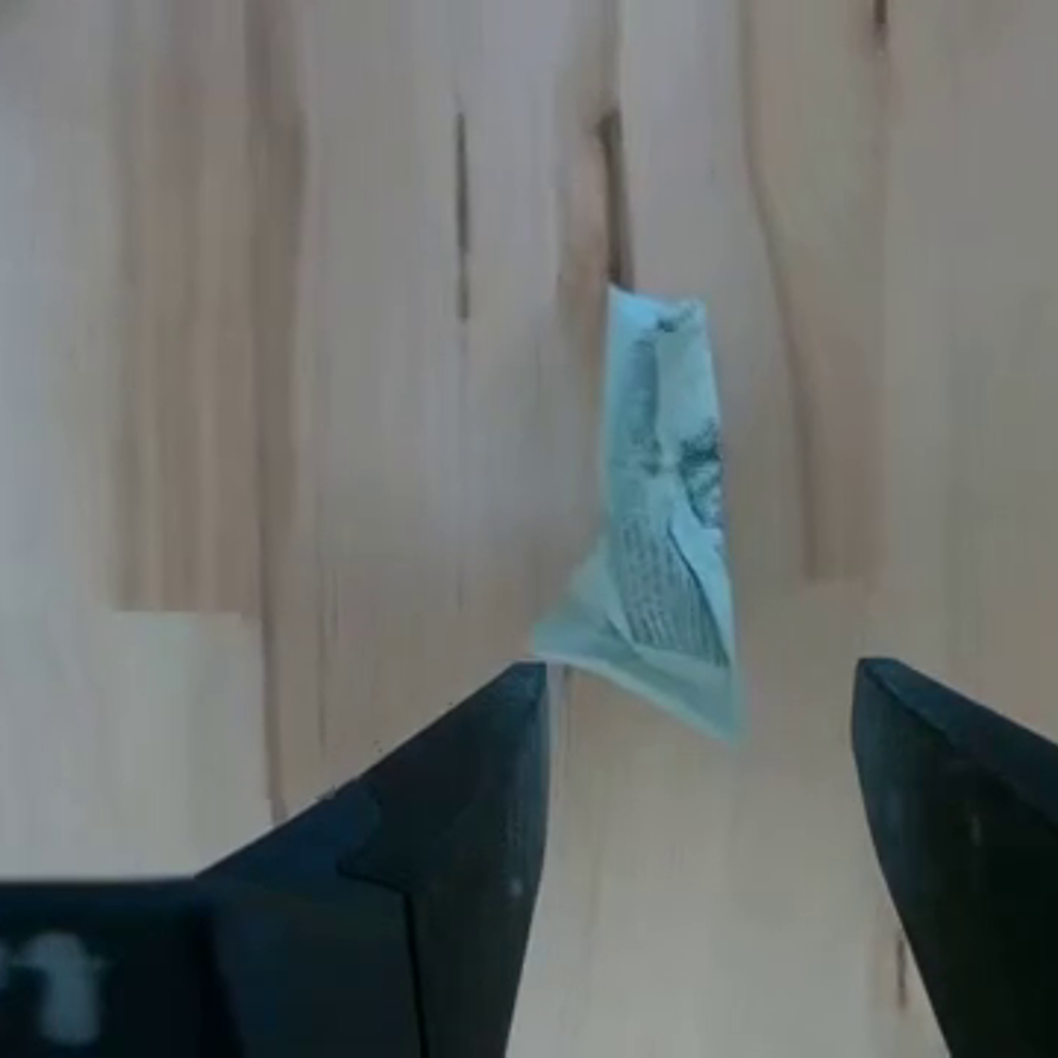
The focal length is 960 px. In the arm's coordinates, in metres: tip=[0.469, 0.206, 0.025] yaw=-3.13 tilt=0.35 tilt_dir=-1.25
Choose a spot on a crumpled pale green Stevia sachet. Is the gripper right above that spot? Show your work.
Crumpled pale green Stevia sachet: pixel (662, 545)
Where the gripper would land: (714, 686)
Offset right in the image ~ -0.007 m
Offset up in the image ~ 0.018 m
Image right, in the arm's axes = (cos(yaw), sin(yaw)) = (cos(-3.13), sin(-3.13)) = (-1.000, -0.012)
Image up, in the arm's axes = (-sin(yaw), cos(yaw)) = (0.012, -1.000)
Move = offset right * image right + offset up * image up = -0.007 * (-1.000, -0.012) + 0.018 * (0.012, -1.000) = (0.007, -0.018) m
Target = tip + move = (0.469, 0.206) + (0.007, -0.018) = (0.476, 0.188) m
Length of the move = sqrt(0.007**2 + (-0.018)**2) = 0.019 m
Lined up (within 0.02 m)? 0.019 < 0.02, so yes
